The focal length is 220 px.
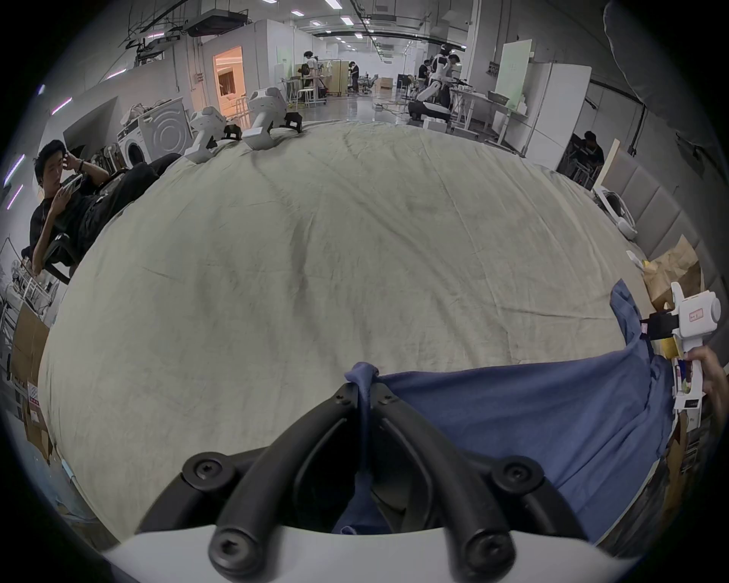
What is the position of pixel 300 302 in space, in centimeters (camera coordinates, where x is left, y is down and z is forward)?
(5.7, 0.9, 18.6)

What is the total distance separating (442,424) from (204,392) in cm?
18.7

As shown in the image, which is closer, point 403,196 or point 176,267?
point 176,267

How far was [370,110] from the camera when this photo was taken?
10.503 feet

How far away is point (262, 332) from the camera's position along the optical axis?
6.58 inches

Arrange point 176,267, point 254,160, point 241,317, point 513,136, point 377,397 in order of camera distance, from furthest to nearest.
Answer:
point 513,136 > point 254,160 > point 176,267 > point 241,317 > point 377,397

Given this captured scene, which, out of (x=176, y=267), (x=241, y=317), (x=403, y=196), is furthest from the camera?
(x=403, y=196)

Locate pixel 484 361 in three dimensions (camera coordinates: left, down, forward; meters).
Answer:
(-0.104, 0.060, 0.162)

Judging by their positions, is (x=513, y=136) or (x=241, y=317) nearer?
(x=241, y=317)

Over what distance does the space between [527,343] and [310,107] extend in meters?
5.275

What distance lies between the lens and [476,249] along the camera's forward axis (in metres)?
0.243

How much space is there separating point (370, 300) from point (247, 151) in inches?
22.26

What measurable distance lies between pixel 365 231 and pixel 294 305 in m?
0.120

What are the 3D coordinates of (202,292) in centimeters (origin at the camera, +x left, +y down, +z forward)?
(17.0, 0.0, 18.5)

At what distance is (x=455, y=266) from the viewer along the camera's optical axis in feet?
0.732

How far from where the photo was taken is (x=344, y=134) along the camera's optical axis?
50.5 cm

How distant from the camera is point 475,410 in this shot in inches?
5.32

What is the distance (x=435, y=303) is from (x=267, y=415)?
170 mm

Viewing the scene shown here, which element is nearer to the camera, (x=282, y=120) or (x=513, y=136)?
(x=282, y=120)

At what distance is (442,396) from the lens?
14.1cm

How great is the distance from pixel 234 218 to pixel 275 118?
1.521 ft

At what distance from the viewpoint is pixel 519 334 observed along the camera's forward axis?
17.8 cm

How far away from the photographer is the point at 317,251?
0.223m
